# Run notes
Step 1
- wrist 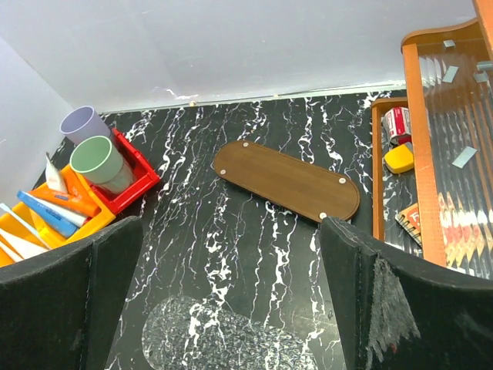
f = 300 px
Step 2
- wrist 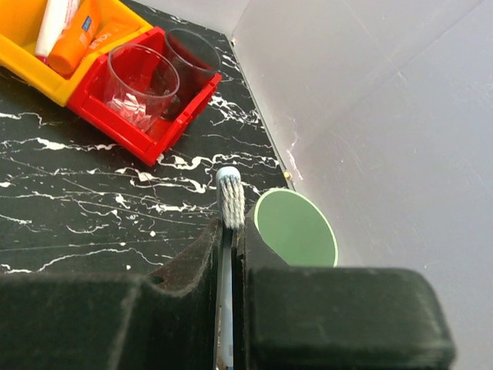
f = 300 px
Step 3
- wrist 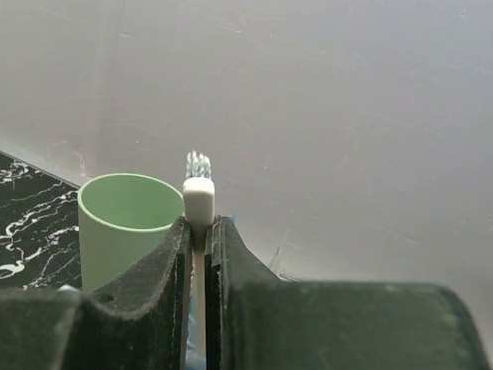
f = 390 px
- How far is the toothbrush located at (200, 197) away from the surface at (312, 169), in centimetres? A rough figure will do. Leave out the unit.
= 40
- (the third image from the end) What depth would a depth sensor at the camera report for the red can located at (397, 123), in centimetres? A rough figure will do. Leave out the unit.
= 54
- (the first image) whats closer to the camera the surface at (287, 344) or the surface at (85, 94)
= surface at (287, 344)
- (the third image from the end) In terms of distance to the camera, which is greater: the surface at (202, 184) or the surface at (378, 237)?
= surface at (202, 184)
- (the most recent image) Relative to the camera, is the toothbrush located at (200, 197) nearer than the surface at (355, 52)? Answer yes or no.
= Yes
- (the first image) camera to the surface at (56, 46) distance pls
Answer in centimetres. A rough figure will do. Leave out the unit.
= 76
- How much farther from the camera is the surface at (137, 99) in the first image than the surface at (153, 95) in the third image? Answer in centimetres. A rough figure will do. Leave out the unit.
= 33
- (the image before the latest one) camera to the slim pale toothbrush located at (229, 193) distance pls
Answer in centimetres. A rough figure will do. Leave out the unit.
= 12
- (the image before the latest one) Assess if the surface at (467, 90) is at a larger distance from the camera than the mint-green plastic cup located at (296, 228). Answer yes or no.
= Yes
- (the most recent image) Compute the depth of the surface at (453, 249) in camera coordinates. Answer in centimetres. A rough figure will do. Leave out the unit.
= 48
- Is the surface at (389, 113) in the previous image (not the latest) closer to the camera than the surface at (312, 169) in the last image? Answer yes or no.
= Yes
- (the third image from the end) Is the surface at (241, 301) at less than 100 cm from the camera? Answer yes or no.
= Yes
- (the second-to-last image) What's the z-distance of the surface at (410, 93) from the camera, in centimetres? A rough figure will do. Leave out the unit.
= 42
